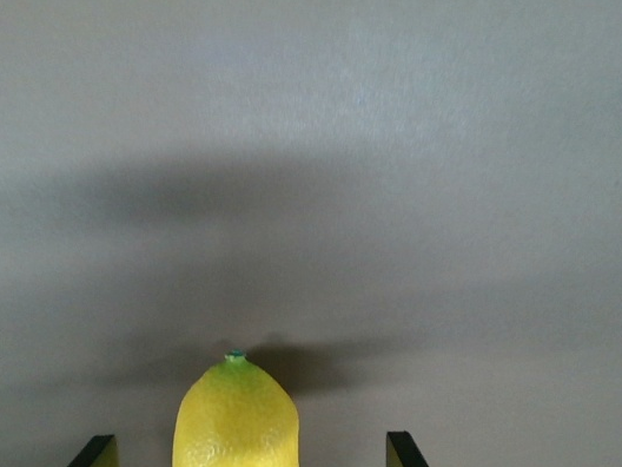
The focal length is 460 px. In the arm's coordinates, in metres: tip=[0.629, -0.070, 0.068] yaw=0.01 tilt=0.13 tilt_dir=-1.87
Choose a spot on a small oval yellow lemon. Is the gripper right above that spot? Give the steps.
Small oval yellow lemon: at (236, 454)
Spot straight below the gripper: (262, 376)
Gap right in the image ≈ -0.009 m
Gap up in the image ≈ -0.020 m
Image right, in the arm's axes = (cos(yaw), sin(yaw)) = (cos(0.01), sin(0.01)) = (1.000, 0.010)
Image up, in the arm's axes = (-sin(yaw), cos(yaw)) = (-0.010, 1.000)
Move = gap right * image right + gap up * image up = -0.009 * (1.000, 0.010) + (-0.020) * (-0.010, 1.000) = (-0.009, -0.020) m
Goal = tip + move = (0.629, -0.070) + (-0.009, -0.020) = (0.620, -0.090) m
Distance to move = sqrt((-0.009)^2 + (-0.020)^2) = 0.022 m
Lined up (within 0.02 m)? 0.022 >= 0.02, so no
